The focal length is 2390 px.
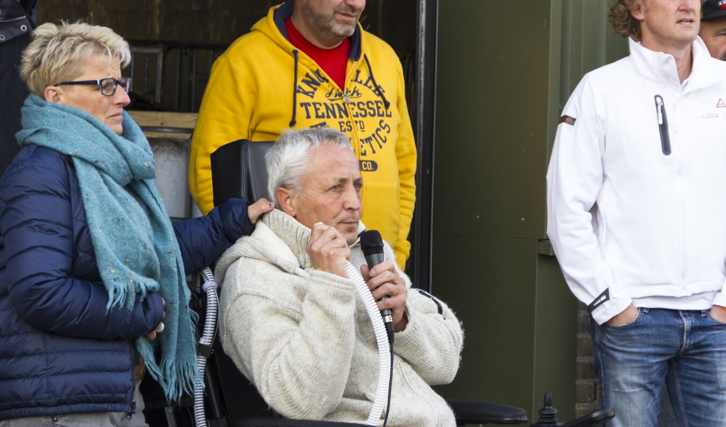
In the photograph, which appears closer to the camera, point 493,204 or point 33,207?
point 33,207

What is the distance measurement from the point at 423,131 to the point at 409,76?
3.07 m

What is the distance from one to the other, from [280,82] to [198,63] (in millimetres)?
5888

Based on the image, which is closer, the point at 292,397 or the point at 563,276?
the point at 292,397

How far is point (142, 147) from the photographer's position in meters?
5.66

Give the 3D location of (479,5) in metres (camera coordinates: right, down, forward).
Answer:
(0.45, -0.81, 9.24)

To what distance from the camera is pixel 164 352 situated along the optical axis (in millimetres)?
5688

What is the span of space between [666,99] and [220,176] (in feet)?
4.69

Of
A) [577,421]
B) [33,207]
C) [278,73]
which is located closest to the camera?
[33,207]

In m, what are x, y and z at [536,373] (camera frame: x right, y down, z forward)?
(0.63, 0.58, 8.70)

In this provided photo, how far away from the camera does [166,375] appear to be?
5.72 metres

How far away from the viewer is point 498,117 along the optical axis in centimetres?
906

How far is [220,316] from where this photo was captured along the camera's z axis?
5.89m

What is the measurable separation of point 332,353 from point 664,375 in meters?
1.82

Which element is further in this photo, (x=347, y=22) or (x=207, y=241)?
(x=347, y=22)

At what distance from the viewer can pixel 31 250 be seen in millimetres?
5085

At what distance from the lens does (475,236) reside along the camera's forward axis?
9273mm

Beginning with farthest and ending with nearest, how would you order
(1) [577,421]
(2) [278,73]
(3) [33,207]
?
(2) [278,73] > (1) [577,421] > (3) [33,207]

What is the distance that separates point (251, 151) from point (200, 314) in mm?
617

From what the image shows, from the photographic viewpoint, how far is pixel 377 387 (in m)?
5.69

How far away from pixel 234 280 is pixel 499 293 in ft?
10.9

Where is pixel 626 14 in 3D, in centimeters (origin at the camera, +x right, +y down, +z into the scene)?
(82, -62, 743)

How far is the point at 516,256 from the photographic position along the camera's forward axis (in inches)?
350
